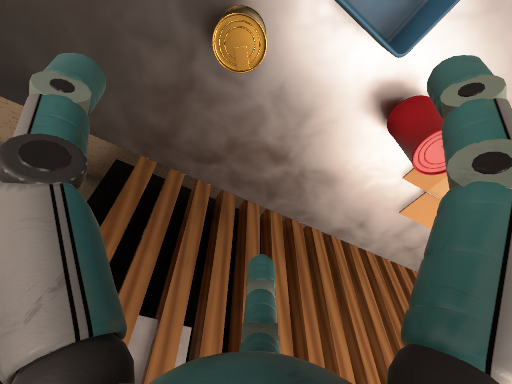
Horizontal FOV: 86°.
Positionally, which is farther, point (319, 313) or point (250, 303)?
point (319, 313)

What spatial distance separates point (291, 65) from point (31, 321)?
1.188 ft

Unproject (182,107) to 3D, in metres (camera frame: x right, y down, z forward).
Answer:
(-0.103, -0.118, 0.386)

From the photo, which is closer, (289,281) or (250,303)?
(250,303)

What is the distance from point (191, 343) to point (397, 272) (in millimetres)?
1359

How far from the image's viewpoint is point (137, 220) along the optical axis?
1.18 m

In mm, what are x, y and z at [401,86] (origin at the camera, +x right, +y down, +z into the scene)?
(192, -139, 365)

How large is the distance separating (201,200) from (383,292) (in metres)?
1.07

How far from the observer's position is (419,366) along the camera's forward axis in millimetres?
46

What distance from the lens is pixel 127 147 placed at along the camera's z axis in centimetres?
43.0

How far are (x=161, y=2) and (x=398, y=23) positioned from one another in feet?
0.88

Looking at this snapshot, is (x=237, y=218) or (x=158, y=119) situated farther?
(x=237, y=218)

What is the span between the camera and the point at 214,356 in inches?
1.35

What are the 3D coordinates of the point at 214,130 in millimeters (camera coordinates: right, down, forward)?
(-62, -91, 409)

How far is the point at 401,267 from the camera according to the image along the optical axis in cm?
173.3

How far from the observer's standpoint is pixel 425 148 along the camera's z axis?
327 mm

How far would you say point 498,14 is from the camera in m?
0.31

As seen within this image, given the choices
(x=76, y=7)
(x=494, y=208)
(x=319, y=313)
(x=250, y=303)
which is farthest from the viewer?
(x=319, y=313)

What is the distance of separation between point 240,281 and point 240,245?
191 mm

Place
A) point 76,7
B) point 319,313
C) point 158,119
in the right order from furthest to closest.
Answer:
point 319,313 > point 158,119 > point 76,7

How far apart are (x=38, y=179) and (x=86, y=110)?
0.131 ft

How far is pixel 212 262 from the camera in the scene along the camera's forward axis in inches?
41.09

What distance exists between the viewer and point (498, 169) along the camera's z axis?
0.203ft
